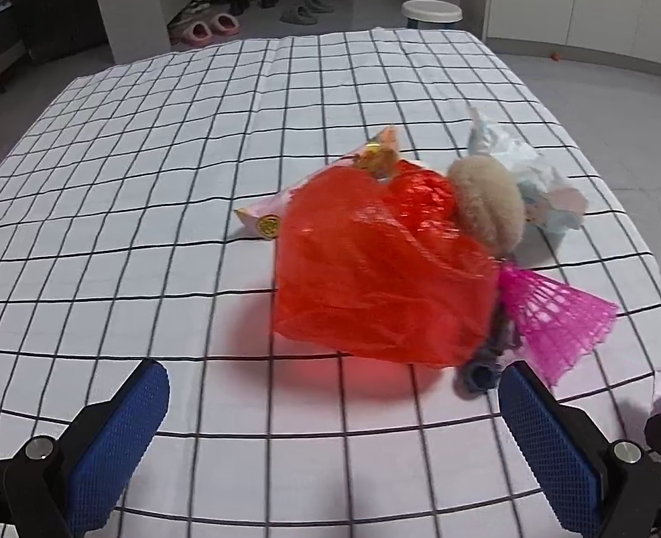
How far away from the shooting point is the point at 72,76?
1889mm

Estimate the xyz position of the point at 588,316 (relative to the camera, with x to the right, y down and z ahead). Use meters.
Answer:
(0.131, 0.026, 0.180)

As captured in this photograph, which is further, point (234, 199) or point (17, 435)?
point (234, 199)

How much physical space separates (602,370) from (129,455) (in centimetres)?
24.3

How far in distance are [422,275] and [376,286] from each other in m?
0.018

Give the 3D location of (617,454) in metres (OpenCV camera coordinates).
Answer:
(0.058, 0.039, 0.063)

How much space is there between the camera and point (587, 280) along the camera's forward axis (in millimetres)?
245

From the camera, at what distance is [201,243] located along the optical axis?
0.289m

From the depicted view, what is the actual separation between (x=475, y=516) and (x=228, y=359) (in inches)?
6.22

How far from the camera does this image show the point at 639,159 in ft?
3.418

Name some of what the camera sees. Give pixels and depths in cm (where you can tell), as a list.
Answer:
- pale blue wrapper [535,181]: 23.4 cm
- pink mesh net [555,314]
- beige fuzzy ball [489,207]: 21.6 cm
- white stool [432,14]: 137.1 cm
- pink snack wrapper [267,217]: 27.5 cm
- red plastic bag [382,261]: 14.7 cm

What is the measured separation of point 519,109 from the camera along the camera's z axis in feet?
1.286

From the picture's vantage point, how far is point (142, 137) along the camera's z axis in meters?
0.398

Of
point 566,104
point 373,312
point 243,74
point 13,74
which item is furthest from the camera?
point 13,74

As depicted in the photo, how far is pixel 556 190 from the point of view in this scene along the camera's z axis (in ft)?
0.726

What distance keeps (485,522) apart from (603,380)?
111 mm

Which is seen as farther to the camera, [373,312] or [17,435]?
[17,435]

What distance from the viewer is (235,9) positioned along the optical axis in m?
2.138
